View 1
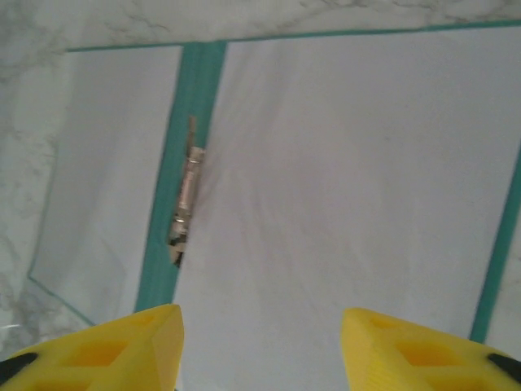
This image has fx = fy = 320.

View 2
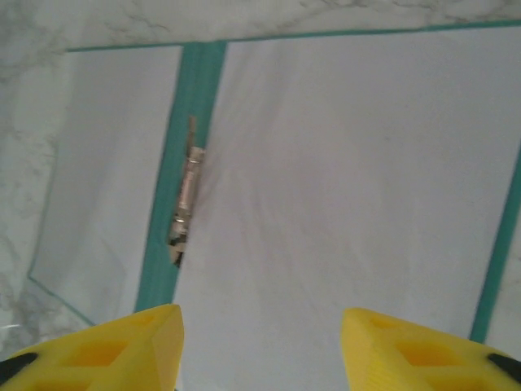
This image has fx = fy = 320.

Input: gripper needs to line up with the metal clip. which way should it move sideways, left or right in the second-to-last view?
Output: Left
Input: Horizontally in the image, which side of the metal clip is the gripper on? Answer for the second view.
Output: Right
